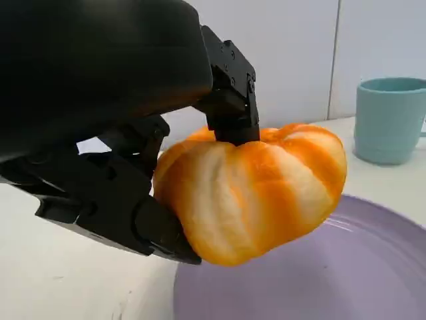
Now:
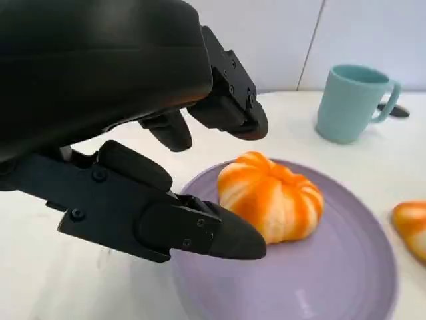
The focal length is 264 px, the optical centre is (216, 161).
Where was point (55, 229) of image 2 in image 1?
[69, 291]
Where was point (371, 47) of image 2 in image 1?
[401, 60]
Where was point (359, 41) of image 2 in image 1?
[386, 57]
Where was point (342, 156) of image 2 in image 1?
[395, 178]
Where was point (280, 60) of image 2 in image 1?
[303, 91]
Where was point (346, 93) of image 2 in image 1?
[382, 106]
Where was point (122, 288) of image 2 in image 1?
out of view
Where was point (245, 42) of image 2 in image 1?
[263, 79]
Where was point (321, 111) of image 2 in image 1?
[357, 132]
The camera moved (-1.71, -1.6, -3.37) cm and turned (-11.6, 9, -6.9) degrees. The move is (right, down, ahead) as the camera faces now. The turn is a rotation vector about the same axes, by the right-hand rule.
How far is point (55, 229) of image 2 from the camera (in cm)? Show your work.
Same point in image 1: (69, 291)
Lens distortion: small
With the camera's turn undone = (69, 291) rotated by (11.6, -9, 6.9) degrees = (10, 219)
Disparity in x = 10 − 55 = -45 px
Pixels from centre = 10 − 216 = -206 px
Depth = (focal length × move right − pixels from centre × move ahead) ÷ disparity = (264 × (-1.71) − (-206) × (-3.37)) ÷ (-45) = (-451.44 − 694.22) ÷ (-45) = -1145.66 ÷ (-45) = 25.5 cm
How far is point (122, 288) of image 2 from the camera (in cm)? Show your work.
Same point in image 1: out of view, so can't triangulate
Depth ≈ 21.8 cm
